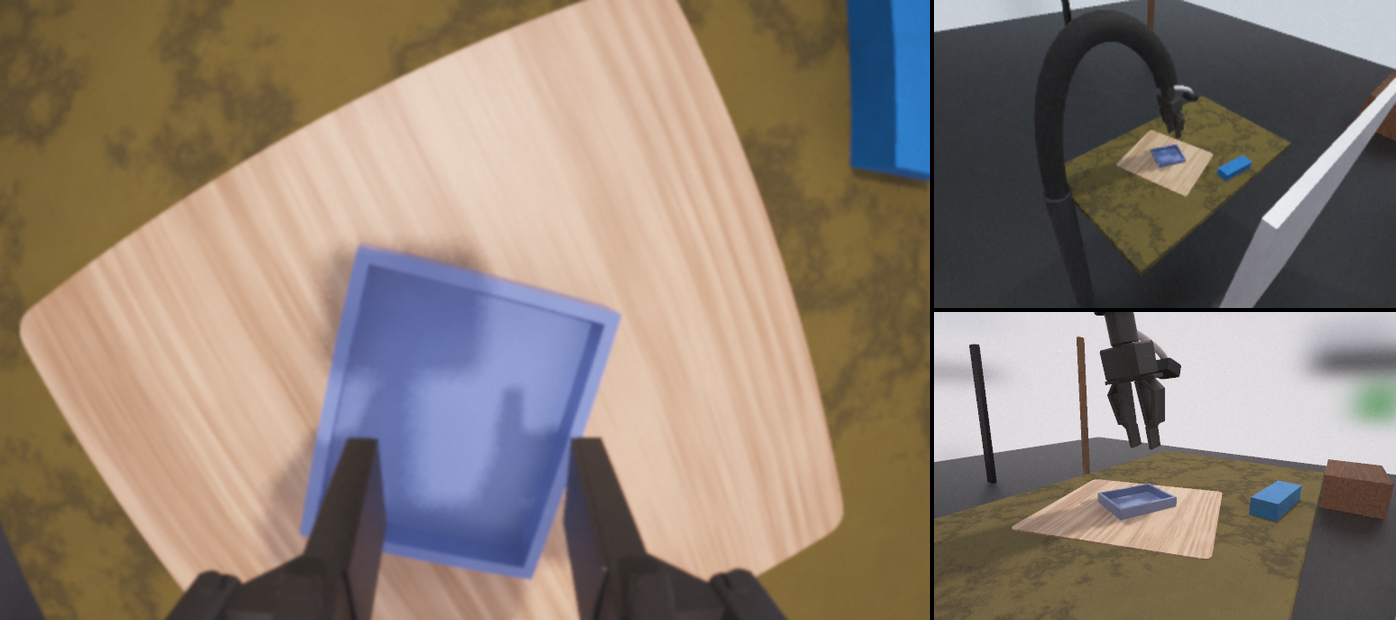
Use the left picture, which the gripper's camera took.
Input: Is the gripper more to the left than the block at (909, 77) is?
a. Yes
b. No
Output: a
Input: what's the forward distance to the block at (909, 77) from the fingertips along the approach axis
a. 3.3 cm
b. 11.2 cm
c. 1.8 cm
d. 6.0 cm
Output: b
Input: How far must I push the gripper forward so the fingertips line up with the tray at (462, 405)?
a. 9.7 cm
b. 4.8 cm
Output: a
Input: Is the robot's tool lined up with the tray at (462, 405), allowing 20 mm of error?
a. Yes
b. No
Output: b
